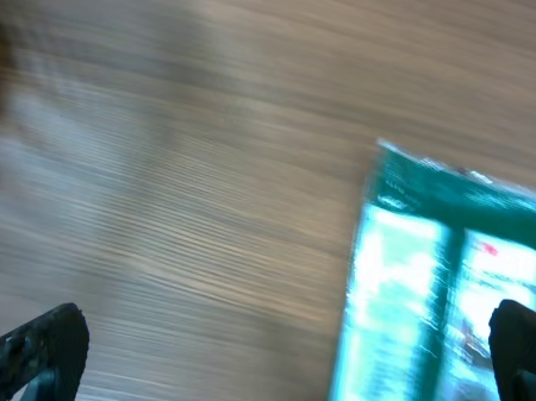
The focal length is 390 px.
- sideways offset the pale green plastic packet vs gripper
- Right 107 mm.
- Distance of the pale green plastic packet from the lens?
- About 254 mm.
